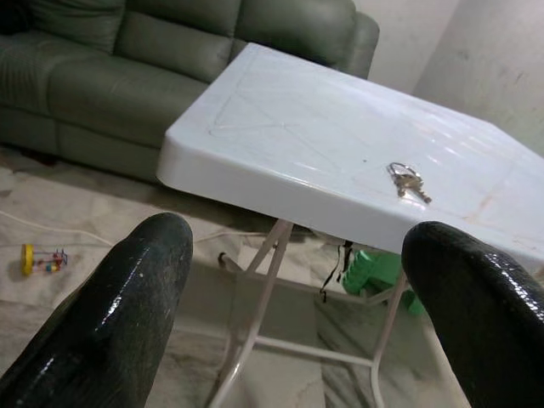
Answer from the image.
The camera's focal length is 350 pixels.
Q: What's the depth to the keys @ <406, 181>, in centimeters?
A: Approx. 38.3 centimeters.
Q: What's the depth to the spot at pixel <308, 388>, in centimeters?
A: Approx. 93.5 centimeters.
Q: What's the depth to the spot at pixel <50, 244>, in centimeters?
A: Approx. 108.0 centimeters.
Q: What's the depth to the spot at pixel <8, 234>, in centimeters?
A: Approx. 106.8 centimeters.
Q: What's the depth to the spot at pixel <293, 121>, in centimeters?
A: Approx. 45.2 centimeters.
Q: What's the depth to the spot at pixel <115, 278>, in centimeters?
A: Approx. 6.5 centimeters.
